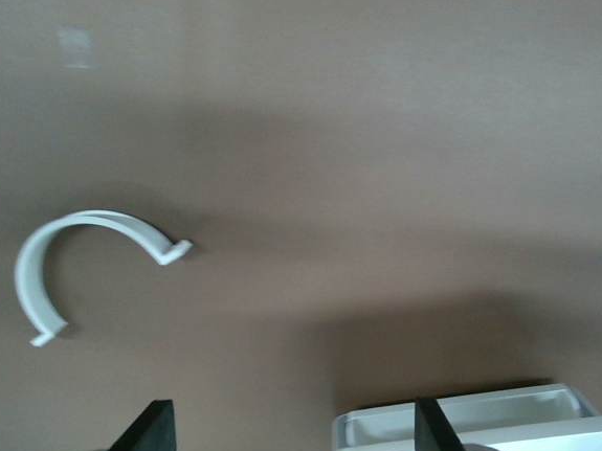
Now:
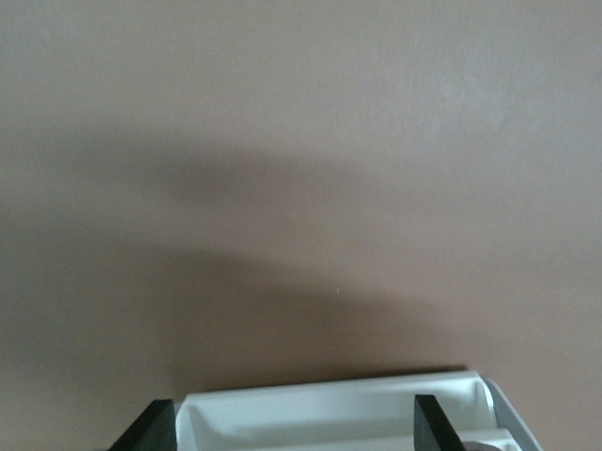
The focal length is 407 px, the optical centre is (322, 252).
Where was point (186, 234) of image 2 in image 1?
[351, 301]
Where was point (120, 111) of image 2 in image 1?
[309, 221]
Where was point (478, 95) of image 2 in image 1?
[567, 194]
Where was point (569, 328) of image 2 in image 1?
out of view
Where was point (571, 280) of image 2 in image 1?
out of view
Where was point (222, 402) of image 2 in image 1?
[374, 415]
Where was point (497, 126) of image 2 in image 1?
[580, 213]
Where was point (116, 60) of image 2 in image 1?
[308, 188]
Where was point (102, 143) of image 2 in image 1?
[294, 244]
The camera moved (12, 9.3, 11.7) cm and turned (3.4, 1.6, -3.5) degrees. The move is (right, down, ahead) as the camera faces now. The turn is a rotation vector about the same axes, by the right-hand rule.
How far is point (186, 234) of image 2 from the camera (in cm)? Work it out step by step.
In image 1: (351, 301)
Lens distortion: small
Without the rotation = (351, 301) rotated by (-3.4, -1.6, 3.5) degrees = (336, 327)
Disparity in x = 336 - 186 = 150 px
Pixels from centre = 336 - 322 = 14 px
Depth = (focal length * move right - pixels from centre * move ahead) / disparity = (407 * 12 - 14 * 11.7) / 150 = (4884 - 163.8) / 150 = 4720.2 / 150 = 31.5 cm
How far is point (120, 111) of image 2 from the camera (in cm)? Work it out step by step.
In image 1: (309, 221)
Lens distortion: small
Without the rotation = (309, 221) rotated by (-3.4, -1.6, 3.5) degrees = (299, 244)
Disparity in x = 299 - 120 = 179 px
Pixels from centre = 299 - 322 = -23 px
Depth = (focal length * move right - pixels from centre * move ahead) / disparity = (407 * 12 - (-23) * 11.7) / 179 = (4884 - (-269.1)) / 179 = 5153.1 / 179 = 28.8 cm
